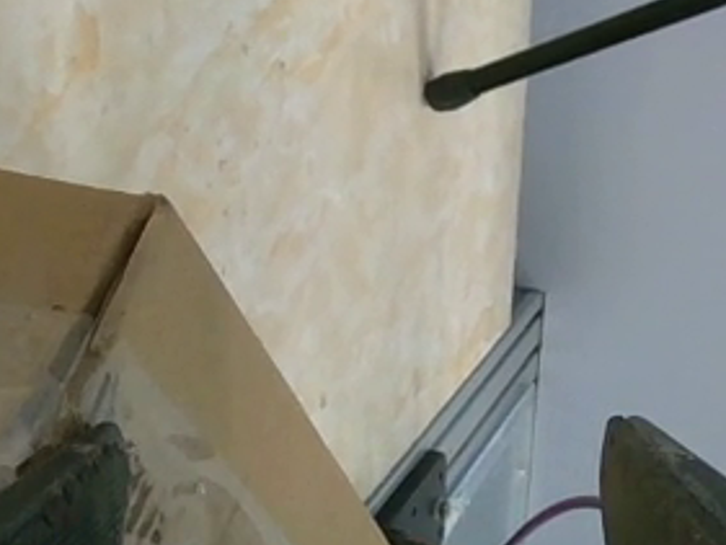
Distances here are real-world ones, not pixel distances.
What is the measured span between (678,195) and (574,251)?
8.9cm

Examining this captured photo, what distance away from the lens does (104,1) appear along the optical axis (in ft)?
1.07

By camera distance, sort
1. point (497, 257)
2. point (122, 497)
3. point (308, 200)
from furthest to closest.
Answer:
point (497, 257) → point (308, 200) → point (122, 497)

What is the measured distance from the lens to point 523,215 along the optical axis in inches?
32.52

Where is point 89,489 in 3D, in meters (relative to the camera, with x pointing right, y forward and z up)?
(-0.031, 0.125, -0.024)

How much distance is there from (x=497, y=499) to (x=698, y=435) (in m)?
0.16

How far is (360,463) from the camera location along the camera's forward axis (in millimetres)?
576

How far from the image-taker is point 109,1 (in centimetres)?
32.7

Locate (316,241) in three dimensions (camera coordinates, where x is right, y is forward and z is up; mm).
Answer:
(-20, 482, 13)

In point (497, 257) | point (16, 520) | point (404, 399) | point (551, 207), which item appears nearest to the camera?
point (16, 520)

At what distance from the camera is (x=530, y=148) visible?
80.0cm

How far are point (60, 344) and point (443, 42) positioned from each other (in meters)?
0.45

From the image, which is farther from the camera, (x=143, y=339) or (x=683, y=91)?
(x=683, y=91)

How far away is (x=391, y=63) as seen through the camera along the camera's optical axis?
0.52 metres

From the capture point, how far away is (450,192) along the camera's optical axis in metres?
0.62

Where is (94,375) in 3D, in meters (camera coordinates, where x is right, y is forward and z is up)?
(-0.036, 0.149, -0.014)

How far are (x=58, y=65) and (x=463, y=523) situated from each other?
0.53 meters

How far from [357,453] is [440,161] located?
0.531 feet

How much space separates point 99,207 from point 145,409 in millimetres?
30

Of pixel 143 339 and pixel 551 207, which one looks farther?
pixel 551 207

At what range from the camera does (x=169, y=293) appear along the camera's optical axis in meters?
0.16

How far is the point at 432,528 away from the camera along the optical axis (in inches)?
26.45

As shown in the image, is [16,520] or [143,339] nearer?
[16,520]
